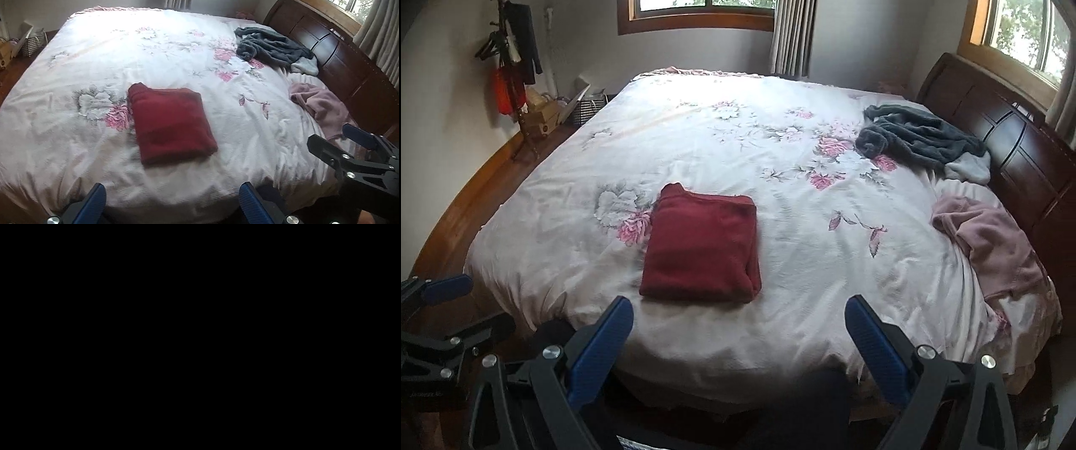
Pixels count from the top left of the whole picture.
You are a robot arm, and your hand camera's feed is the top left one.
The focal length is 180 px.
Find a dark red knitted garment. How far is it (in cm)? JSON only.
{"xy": [172, 123], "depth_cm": 54.3}
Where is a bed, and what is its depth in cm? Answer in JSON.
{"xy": [62, 140], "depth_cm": 47.8}
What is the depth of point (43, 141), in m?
0.460
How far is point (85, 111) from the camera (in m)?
0.561
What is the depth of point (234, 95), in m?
0.726
